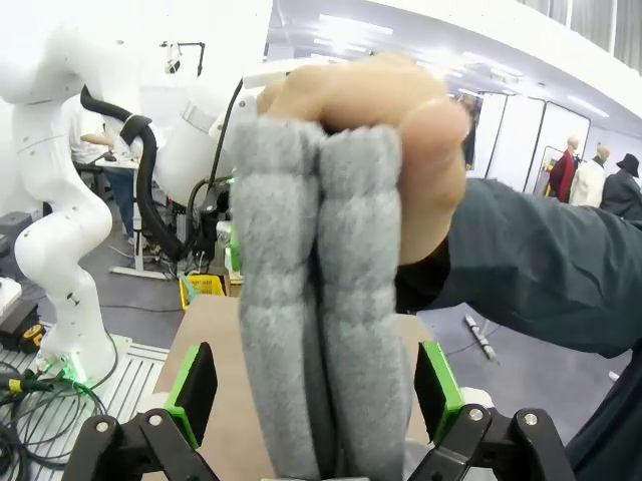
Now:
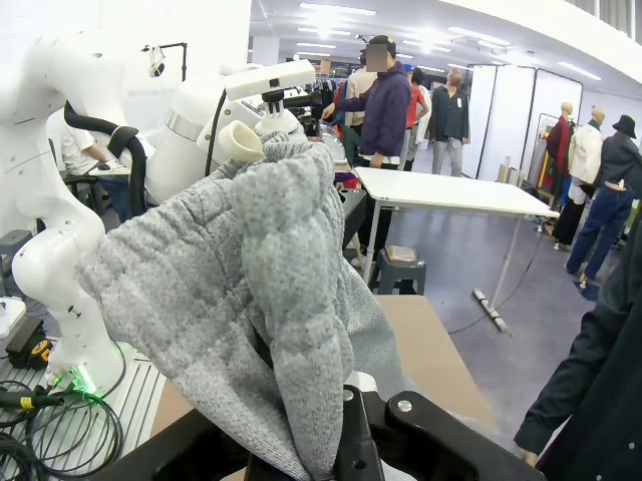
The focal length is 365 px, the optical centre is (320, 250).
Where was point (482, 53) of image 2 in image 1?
[493, 81]
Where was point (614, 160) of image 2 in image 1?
[615, 198]
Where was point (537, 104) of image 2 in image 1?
[543, 137]
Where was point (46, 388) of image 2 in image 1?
[36, 373]
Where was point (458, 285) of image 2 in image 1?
[450, 310]
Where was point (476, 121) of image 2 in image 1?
[482, 149]
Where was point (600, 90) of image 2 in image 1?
[606, 127]
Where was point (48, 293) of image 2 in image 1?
[49, 277]
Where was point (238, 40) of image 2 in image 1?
[254, 45]
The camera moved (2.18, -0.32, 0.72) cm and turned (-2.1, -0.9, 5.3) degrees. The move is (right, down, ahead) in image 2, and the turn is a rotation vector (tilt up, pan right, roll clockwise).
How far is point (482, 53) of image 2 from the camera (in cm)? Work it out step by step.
In image 1: (493, 81)
Lens distortion: too large to triangulate
Depth: about 472.2 cm
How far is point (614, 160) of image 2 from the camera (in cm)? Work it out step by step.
In image 1: (615, 198)
Lens distortion: too large to triangulate
Depth: about 232.9 cm
